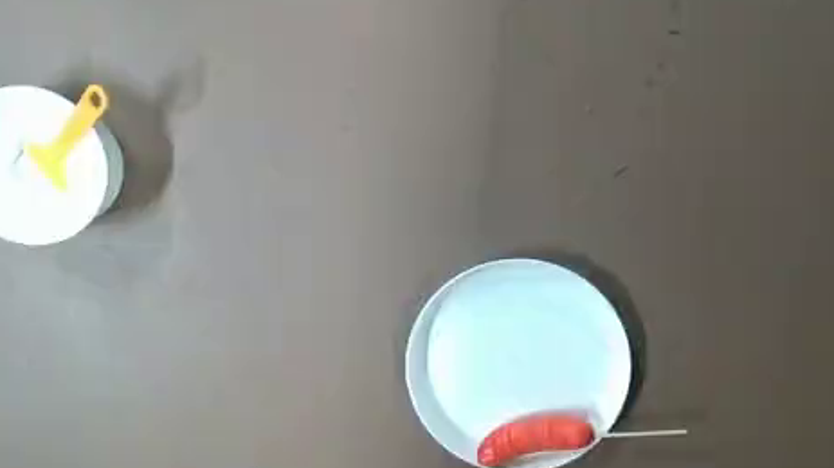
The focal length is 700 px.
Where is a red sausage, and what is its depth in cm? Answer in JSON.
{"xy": [546, 432], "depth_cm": 56.7}
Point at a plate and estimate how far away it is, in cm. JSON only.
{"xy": [519, 339], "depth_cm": 57.9}
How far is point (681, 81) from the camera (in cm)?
55.2
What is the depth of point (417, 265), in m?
0.57
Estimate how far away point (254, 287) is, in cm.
57.9
